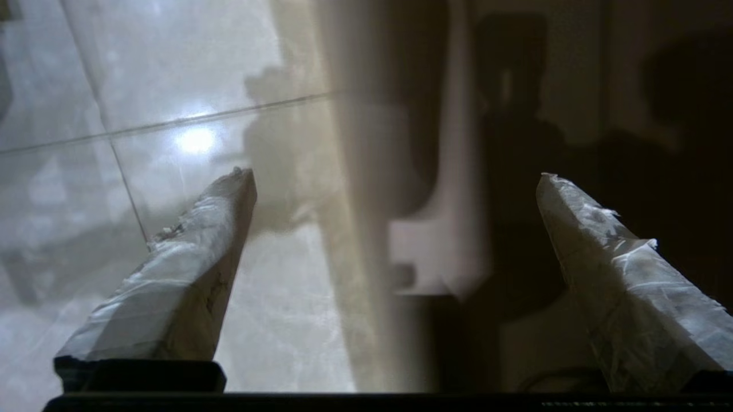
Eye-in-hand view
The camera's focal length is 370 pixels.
Query: Is the surface at (345, 194) at less than 0.9 m from the camera? True or false?
Result: True.
Query: Checking: how far is the surface at (288, 306) from my camera right now? Give it in metres.
Result: The camera is 0.583 m from the surface at (288, 306).
Query: Where along the depth axis is the surface at (44, 178), counting from the camera? Give it in metres.
Result: Around 0.497 m.
Query: What's the camera depth reading for the surface at (51, 30)? Give it in metres.
Result: Estimated at 0.450 m.
Query: Length of the straight line joining the surface at (44, 178) and the surface at (232, 97)? Give it in metres.
Result: Straight line: 0.279 m.
Query: Can you tell how far the surface at (307, 141) is from the camera? Give it in metres.
Result: Around 0.516 m.
Query: What's the distance to the surface at (232, 97) from the camera position? Give it in metres.
Result: The camera is 0.491 m from the surface at (232, 97).
